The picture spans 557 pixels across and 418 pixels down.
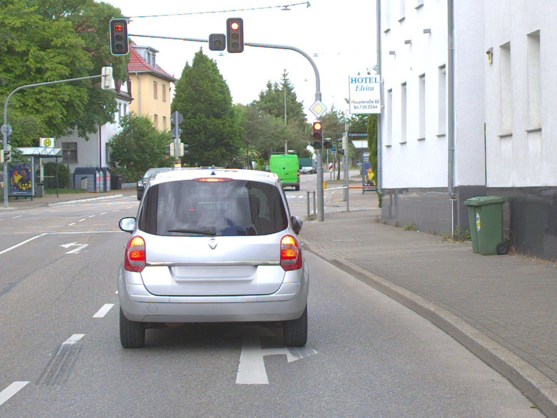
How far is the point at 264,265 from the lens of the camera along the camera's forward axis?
1149cm

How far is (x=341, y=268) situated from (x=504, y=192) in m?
3.29

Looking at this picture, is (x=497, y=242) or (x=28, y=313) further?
(x=497, y=242)

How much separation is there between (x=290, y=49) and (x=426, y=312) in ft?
89.0

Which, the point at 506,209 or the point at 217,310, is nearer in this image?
the point at 217,310

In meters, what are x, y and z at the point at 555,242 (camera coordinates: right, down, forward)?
(4.09, 0.48, 20.53)

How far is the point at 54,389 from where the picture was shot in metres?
9.97

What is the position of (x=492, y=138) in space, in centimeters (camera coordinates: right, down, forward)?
(420, -137, 2716)

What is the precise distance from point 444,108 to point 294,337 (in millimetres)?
18329

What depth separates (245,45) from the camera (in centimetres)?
4123

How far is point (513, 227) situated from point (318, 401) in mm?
13360

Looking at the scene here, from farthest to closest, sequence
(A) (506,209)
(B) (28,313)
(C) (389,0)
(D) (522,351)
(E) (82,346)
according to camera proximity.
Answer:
1. (C) (389,0)
2. (A) (506,209)
3. (B) (28,313)
4. (E) (82,346)
5. (D) (522,351)

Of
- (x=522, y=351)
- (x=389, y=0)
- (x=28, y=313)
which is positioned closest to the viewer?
(x=522, y=351)

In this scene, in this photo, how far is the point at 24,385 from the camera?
400 inches

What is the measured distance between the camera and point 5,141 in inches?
2719

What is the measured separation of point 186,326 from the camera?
1147 centimetres

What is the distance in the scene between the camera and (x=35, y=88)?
65957 millimetres

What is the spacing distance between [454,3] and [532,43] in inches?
272

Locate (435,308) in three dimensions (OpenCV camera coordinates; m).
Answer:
(1.69, 1.06, 14.91)

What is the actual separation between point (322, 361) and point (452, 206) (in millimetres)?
17678

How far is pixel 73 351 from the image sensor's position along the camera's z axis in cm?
1220

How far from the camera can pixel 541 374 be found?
394 inches
